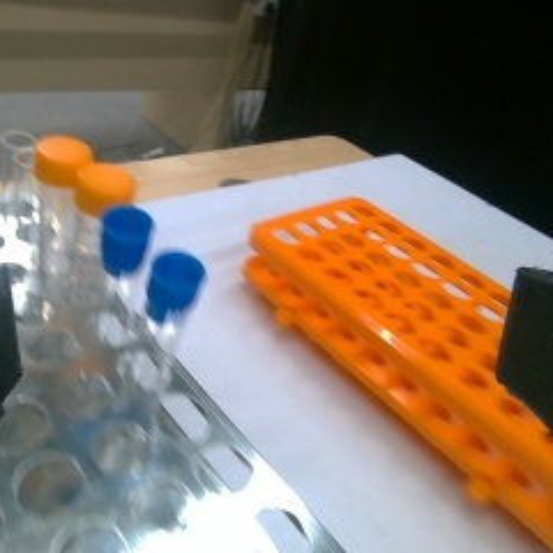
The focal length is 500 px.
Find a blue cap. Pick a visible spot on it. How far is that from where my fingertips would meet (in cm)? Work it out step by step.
Where the fingertips would meet: at (249, 285), depth ≈ 11.2 cm
Blue cap: at (127, 224), depth ≈ 15.2 cm
Forward = object depth - fingertip depth = 15.2 - 11.2 = 4.0 cm
Right of the fingertips ≈ -3.3 cm
Down from the fingertips ≈ -1.8 cm
Straight-line distance = sqrt(forward^2 + right^2 + down^2) = sqrt(4.0^2 + (-3.3)^2 + (-1.8)^2) = 5.5 cm
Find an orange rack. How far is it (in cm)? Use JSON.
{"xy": [379, 293], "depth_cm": 29.4}
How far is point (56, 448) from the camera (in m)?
0.150
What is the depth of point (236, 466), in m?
0.158
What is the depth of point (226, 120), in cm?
192.6
